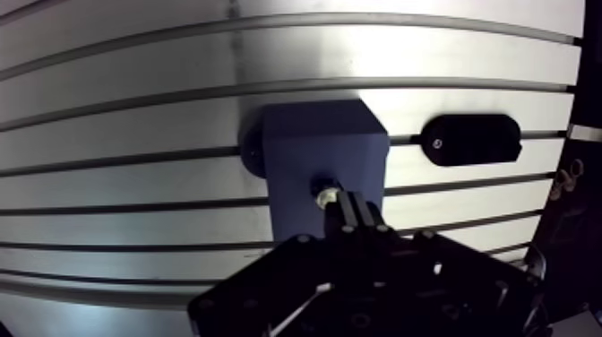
The camera sees the slotted table near 133,98 at a depth of 0.256 m.
The distance from the camera to the spot at 70,301 is 0.350 m.
The distance of the spot at 143,225 from the slotted table near 133,98 is about 0.124 m.
Straight-line distance, the spot at 554,130 to the spot at 159,169: 0.395 m.
The spot at 162,305 appears at a camera distance of 0.351 m.
The range from the camera to the spot at 143,225 is 0.309 m.
